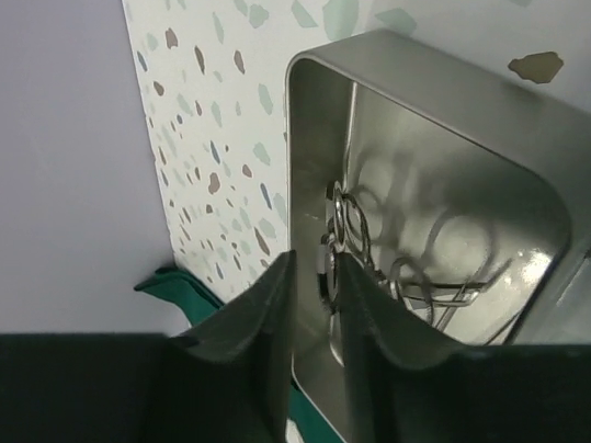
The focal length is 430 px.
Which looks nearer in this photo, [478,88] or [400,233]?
[478,88]

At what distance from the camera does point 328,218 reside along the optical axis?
178mm

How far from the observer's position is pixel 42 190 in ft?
1.189

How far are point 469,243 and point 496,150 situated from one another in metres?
0.062

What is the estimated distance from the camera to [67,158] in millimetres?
356

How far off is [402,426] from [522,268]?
0.096 meters

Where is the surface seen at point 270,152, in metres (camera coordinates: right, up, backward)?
(-0.012, 0.035, -0.219)

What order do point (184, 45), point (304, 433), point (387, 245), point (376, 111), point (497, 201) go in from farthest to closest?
point (304, 433), point (184, 45), point (387, 245), point (376, 111), point (497, 201)

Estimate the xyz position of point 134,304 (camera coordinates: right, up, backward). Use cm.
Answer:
(-20.3, -10.4, -55.8)

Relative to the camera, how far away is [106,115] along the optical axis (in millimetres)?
350

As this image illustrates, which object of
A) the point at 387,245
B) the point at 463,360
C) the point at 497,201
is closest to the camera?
the point at 463,360

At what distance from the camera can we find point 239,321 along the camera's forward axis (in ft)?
0.290

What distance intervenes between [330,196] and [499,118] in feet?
0.294

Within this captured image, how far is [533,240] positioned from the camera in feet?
0.382

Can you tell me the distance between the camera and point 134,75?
0.339 meters

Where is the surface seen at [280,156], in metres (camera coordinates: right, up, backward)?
(-0.007, 0.032, -0.212)

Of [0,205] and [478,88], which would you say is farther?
[0,205]

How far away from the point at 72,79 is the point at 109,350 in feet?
1.095

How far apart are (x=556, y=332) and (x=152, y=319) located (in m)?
0.568

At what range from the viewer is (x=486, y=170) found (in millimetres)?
119

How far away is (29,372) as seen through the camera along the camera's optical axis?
34 mm

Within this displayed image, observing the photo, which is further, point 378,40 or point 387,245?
point 387,245

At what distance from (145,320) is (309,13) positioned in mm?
538
